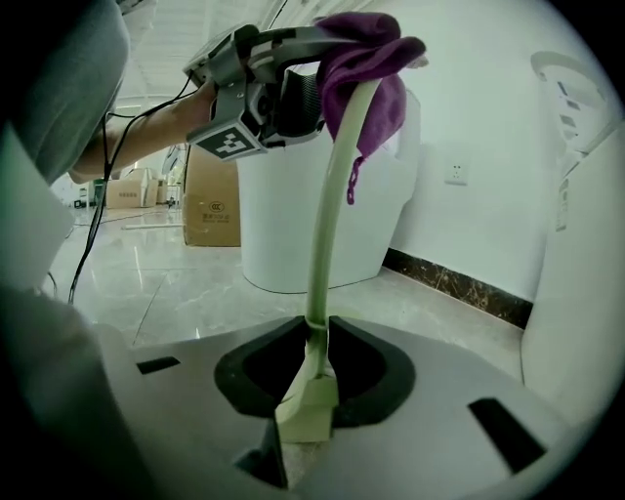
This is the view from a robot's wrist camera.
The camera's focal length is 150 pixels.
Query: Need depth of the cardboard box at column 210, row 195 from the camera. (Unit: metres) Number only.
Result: 0.486
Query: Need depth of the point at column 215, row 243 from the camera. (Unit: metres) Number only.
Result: 0.556
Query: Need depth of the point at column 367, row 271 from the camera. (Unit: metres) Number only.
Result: 0.483
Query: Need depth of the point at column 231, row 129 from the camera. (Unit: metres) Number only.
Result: 0.092
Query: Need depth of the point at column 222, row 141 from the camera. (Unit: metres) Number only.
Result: 0.104
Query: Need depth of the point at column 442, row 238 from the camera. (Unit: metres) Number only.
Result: 0.445
